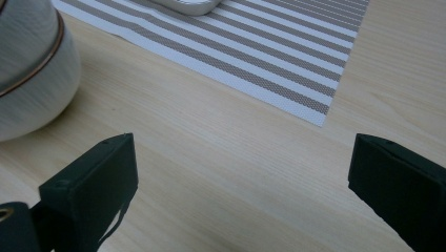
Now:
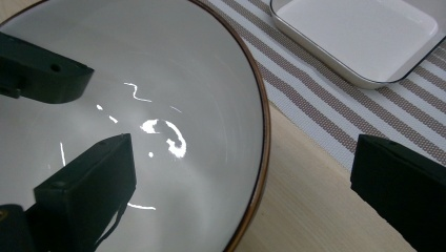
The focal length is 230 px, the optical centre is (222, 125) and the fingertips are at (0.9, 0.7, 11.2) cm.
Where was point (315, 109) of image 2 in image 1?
[166, 39]
